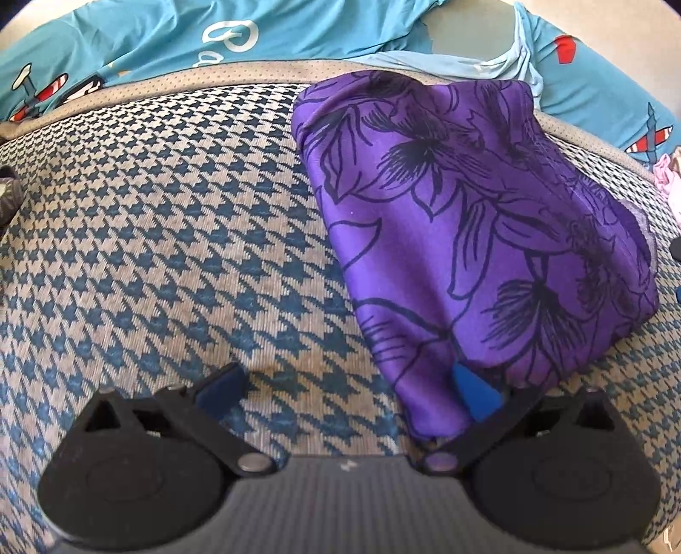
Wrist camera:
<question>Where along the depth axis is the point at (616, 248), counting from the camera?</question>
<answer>6.9in</answer>
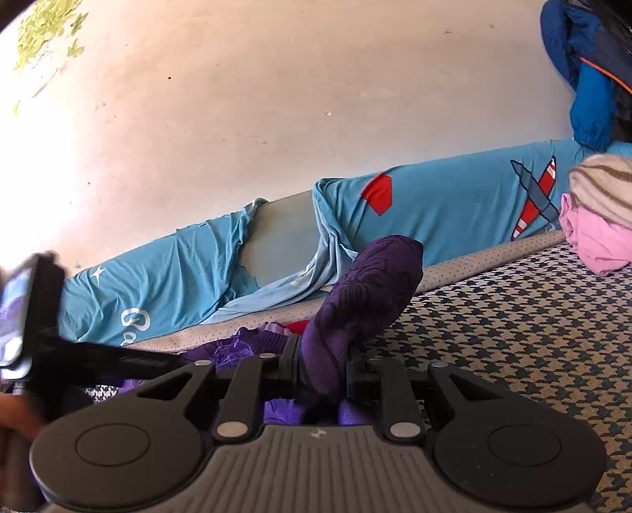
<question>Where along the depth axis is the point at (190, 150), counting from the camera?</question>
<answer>18.3in</answer>
